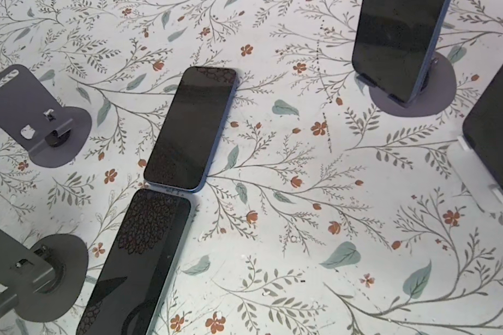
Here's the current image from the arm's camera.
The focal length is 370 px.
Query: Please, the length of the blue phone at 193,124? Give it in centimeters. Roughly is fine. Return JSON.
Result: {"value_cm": 14}
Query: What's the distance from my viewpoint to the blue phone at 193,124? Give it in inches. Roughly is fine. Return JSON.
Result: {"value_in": 16}
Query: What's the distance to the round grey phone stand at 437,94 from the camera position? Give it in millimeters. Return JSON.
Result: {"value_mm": 361}
